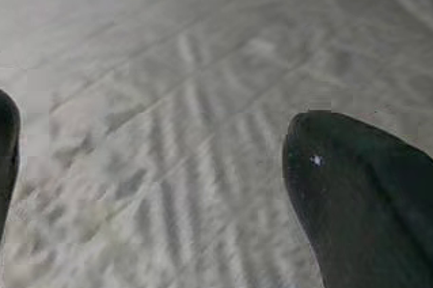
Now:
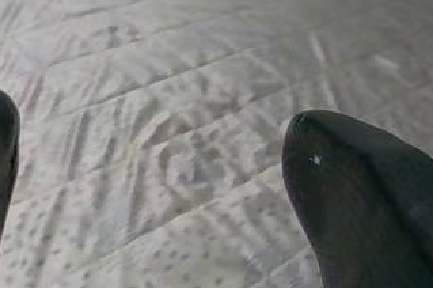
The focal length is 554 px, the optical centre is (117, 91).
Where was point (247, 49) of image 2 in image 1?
[107, 74]
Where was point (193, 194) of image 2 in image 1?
[31, 269]
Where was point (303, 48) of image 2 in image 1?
[170, 55]
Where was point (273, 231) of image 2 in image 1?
out of view
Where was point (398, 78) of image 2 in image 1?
[274, 60]
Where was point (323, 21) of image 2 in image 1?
[195, 16]
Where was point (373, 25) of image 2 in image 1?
[250, 6]
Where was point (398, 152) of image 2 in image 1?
on the gripper
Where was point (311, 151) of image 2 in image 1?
on the gripper
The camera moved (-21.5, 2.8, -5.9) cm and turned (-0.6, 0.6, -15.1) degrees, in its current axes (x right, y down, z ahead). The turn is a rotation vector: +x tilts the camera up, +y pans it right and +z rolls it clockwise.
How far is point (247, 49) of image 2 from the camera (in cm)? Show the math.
Match in image 1: (107, 74)
Lens distortion: small
Corrected for the turn = (107, 74) rotated by (0.6, -0.6, 15.1) degrees = (107, 65)
Shift in x = 107 - 247 = -140 px
Pixels from centre = 107 - 117 = -10 px
Depth = (focal length * move right - pixels from centre * move ahead) / shift = (554 * (-21.5) - (-10) * (-5.9)) / (-140) = (-11911 - 59) / (-140) = -11970 / (-140) = 85.5 cm
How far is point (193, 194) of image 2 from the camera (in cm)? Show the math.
Match in image 1: (31, 269)
Lens distortion: small
Corrected for the turn = (31, 269) rotated by (0.6, -0.6, 15.1) degrees = (-17, 234)
Shift in x = -17 - 193 = -210 px
Pixels from centre = -17 - 117 = -134 px
Depth = (focal length * move right - pixels from centre * move ahead) / shift = (554 * (-21.5) - (-134) * (-5.9)) / (-210) = (-11911 - 790.6) / (-210) = -12701.6 / (-210) = 60.5 cm
